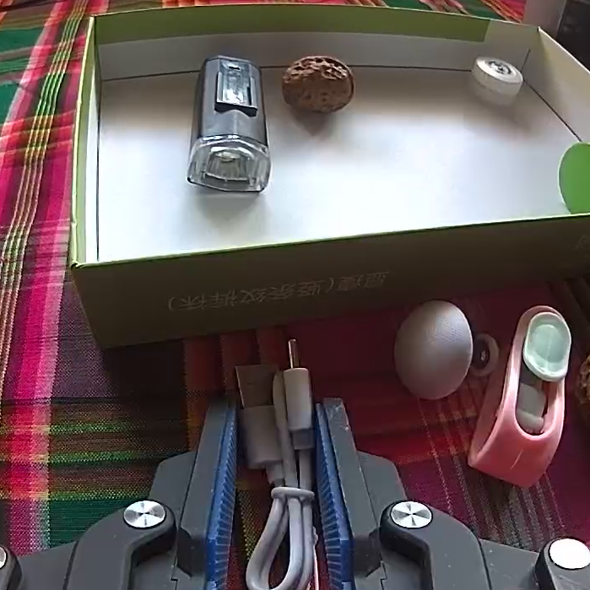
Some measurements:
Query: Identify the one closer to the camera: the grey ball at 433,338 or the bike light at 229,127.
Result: grey ball
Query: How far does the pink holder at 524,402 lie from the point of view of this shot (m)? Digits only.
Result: 0.120
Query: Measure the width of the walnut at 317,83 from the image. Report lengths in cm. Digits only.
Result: 3.0
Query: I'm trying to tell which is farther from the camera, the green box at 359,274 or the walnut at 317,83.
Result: walnut
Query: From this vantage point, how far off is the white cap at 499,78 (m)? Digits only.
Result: 0.226
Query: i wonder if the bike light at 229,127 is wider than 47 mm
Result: no
